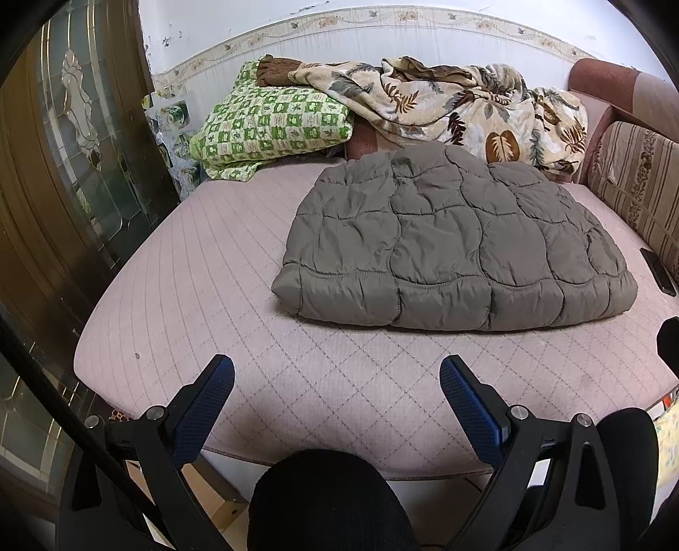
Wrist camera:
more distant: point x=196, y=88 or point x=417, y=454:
point x=196, y=88
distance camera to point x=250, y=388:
0.258 m
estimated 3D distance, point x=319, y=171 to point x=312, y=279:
0.519 m
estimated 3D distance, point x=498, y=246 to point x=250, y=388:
0.309 m
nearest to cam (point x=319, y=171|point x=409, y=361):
point x=409, y=361
